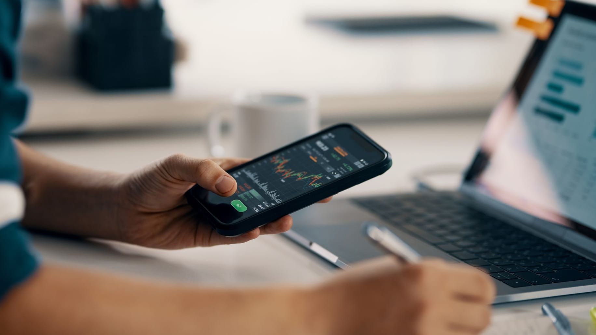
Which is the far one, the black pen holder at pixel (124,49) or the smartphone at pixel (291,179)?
black pen holder
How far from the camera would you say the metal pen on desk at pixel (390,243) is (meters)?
0.621
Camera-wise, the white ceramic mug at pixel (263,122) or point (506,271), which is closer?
point (506,271)
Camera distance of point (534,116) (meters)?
0.911
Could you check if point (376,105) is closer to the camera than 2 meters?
yes
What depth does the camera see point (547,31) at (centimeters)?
92.0
